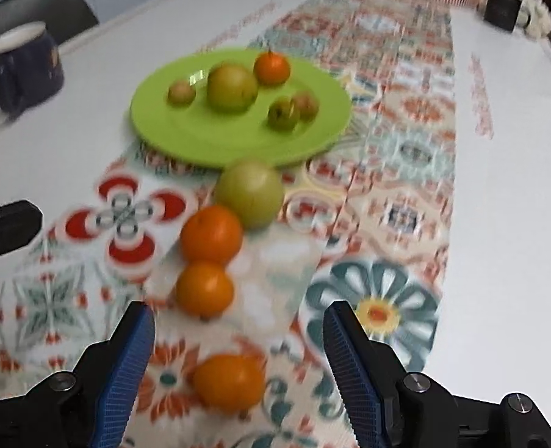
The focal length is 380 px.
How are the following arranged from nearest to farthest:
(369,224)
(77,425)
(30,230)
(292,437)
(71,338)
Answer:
1. (77,425)
2. (30,230)
3. (292,437)
4. (71,338)
5. (369,224)

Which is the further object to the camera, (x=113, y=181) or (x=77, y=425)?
(x=113, y=181)

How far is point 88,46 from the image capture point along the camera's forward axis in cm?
49.1

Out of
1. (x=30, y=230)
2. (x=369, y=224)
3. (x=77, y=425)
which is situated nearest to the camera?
(x=77, y=425)

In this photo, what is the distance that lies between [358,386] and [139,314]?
0.069 metres

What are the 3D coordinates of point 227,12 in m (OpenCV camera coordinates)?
(-0.078, -0.371, 0.585)

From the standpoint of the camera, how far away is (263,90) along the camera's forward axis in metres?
0.392

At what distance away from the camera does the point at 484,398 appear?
0.651ft

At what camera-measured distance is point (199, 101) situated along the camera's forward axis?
0.374 meters

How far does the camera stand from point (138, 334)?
104 mm

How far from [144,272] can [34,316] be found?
0.086 m

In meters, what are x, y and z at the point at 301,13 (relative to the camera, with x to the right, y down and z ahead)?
(0.054, -0.369, 0.593)

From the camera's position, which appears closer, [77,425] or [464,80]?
[77,425]

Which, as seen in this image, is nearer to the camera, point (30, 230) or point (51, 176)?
point (30, 230)

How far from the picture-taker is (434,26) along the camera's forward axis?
625 millimetres

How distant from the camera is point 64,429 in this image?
0.060m

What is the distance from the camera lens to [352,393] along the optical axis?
93mm

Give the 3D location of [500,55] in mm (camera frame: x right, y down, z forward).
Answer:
(442, -313, 579)

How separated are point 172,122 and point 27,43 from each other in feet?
0.680

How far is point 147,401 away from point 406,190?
258 mm

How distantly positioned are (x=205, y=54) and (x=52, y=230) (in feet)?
0.911

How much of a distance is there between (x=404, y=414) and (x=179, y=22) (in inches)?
24.78

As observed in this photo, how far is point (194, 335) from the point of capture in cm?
22.0
